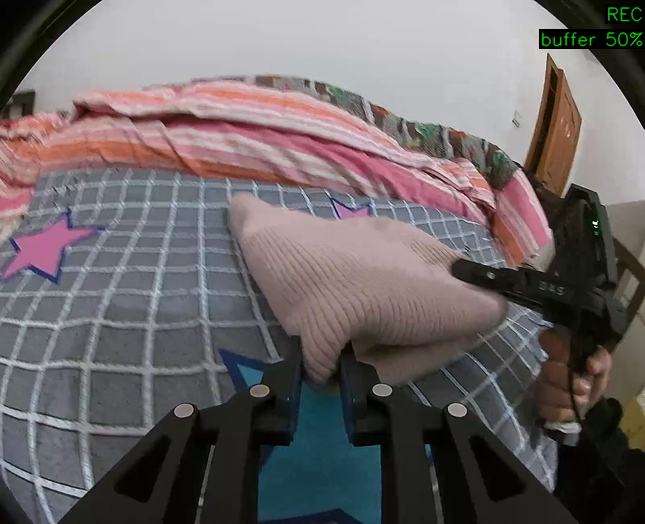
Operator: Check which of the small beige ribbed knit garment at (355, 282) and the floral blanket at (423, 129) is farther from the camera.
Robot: floral blanket
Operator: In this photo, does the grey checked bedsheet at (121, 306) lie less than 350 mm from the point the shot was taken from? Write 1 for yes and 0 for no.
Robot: 1
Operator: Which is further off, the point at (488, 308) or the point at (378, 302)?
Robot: point at (488, 308)
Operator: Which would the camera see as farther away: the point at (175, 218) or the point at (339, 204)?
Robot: point at (339, 204)
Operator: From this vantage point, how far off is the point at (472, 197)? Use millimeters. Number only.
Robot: 550
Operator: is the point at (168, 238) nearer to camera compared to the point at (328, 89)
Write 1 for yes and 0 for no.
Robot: 1
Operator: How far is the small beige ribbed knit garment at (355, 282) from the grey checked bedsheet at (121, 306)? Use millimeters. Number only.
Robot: 171
